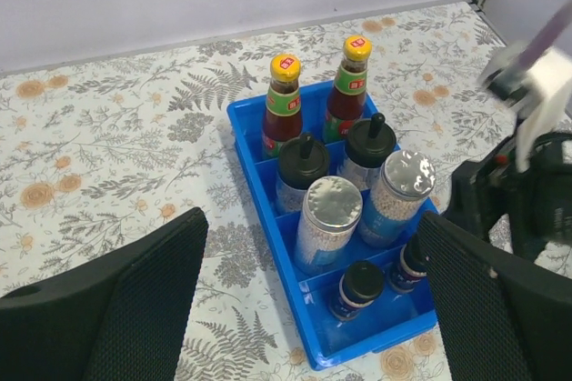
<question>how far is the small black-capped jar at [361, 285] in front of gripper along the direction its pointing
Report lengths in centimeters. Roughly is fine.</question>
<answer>Something like 8 centimeters.</answer>
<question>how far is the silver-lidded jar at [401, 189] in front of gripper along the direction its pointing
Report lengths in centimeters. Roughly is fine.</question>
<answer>Something like 16 centimeters.</answer>
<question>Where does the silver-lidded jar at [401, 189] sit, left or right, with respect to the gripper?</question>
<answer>Right for the silver-lidded jar at [401, 189].</answer>
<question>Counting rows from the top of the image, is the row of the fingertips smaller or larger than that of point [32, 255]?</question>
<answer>The row number is smaller for the fingertips.</answer>
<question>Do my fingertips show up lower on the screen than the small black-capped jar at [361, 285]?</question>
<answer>No.</answer>
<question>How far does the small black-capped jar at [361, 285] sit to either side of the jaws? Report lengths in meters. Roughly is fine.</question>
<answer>Around 0.04 meters to the right.</answer>
